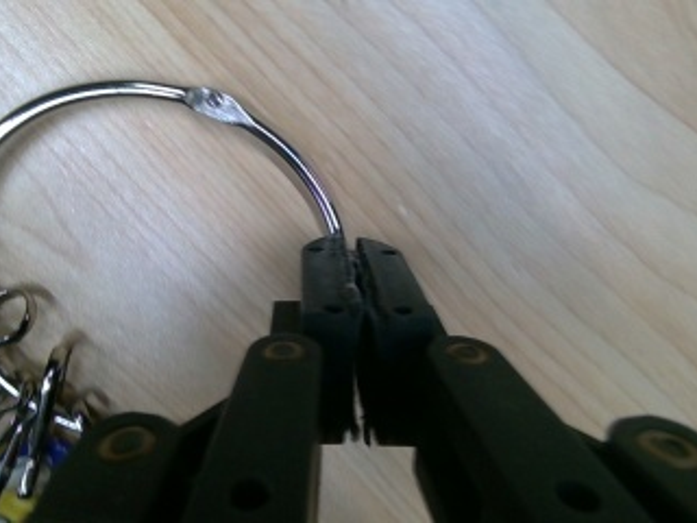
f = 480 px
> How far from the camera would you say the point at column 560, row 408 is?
Close to 13.8 centimeters.
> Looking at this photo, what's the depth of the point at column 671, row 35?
Somewhere near 11.4 centimeters.
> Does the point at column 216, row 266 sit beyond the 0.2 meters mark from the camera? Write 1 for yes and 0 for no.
0
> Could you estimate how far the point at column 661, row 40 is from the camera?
Around 11.4 centimeters.
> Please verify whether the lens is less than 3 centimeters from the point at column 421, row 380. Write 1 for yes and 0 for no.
0
